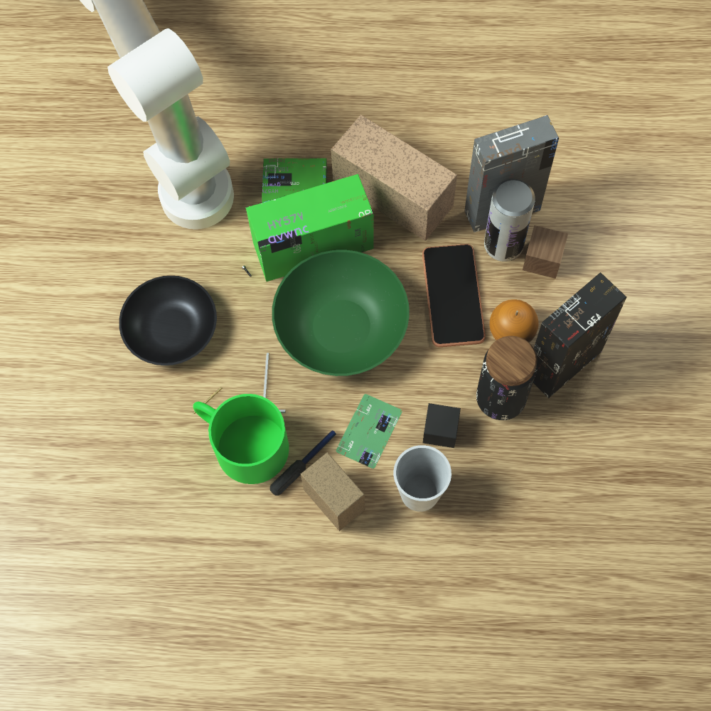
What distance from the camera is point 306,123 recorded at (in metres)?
1.71

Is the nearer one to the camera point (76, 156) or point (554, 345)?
point (554, 345)

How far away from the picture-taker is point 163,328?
1.59 meters

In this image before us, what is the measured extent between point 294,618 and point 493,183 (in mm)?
589

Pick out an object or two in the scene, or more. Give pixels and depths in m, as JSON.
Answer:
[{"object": "jar", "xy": [506, 377], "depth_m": 1.415}, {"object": "phone", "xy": [453, 296], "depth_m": 1.597}]

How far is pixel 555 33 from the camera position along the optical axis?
175.6 centimetres

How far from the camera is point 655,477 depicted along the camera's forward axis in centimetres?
151.0

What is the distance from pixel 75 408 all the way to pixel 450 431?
478 mm

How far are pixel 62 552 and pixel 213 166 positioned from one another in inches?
20.37

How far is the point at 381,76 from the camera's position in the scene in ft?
5.69

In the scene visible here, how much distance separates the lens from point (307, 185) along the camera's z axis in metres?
1.64

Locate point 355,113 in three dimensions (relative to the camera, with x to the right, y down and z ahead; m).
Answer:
(-0.001, -0.340, 1.712)

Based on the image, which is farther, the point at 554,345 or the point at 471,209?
the point at 471,209

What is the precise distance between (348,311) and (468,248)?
18.3 cm

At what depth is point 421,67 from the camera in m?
1.74

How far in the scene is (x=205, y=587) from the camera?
1469mm

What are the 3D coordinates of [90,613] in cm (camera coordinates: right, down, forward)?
(-31.7, 31.0, 146.0)

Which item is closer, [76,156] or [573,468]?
[573,468]
